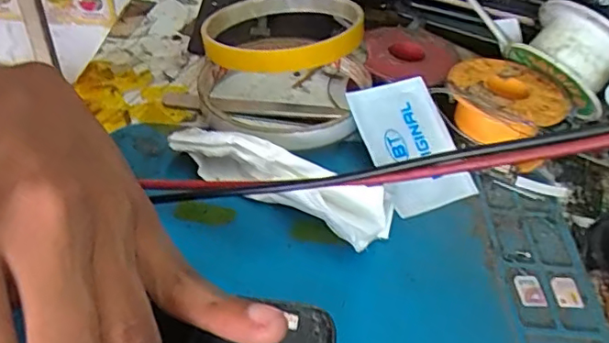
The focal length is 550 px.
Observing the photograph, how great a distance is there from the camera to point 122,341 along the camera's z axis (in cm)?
13.4

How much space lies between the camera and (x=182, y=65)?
297mm

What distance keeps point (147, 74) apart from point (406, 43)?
134 mm

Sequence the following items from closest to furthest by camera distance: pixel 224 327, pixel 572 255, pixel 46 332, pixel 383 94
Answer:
pixel 46 332, pixel 224 327, pixel 572 255, pixel 383 94

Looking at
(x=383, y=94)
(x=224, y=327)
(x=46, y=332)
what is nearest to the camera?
(x=46, y=332)

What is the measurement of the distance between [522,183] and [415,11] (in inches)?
4.76

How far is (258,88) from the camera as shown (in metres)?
0.29

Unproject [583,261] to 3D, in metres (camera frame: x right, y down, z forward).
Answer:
(0.108, 0.035, 0.212)

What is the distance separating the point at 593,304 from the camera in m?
0.20

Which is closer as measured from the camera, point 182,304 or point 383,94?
point 182,304

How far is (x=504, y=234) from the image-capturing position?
0.727ft

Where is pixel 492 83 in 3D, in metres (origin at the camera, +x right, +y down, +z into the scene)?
(0.088, -0.041, 0.259)

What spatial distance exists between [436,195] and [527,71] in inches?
3.32

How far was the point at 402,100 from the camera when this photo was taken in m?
0.25

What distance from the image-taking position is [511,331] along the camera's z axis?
18.9 cm

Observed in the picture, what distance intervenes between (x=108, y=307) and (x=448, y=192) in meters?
0.15

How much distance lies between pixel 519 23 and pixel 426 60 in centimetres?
6.5

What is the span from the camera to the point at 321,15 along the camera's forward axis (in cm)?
31.9

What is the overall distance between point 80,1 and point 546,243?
5.075 ft

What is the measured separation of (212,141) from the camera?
21.8 centimetres

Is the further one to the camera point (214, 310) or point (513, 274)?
point (513, 274)

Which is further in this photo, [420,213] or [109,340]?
[420,213]

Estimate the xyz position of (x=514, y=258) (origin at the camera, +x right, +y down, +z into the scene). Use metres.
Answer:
(0.081, 0.033, 0.212)
